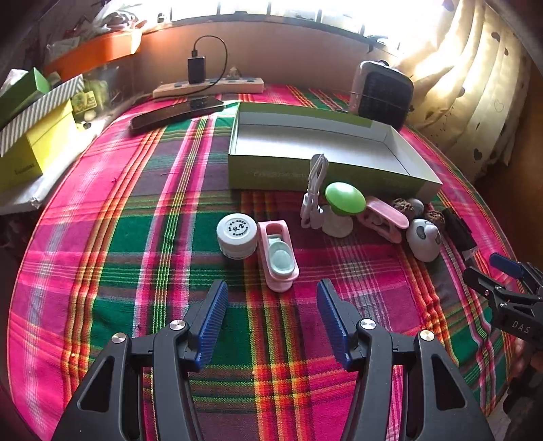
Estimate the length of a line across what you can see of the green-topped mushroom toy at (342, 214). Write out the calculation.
Physical span ≈ 4.3 cm
Edges: (339, 237), (347, 183)
Span in the image = √((347 − 339)² + (237 − 183)²) = 55 px
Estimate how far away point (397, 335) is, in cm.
6.8
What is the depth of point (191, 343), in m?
0.067
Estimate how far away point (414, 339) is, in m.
0.062
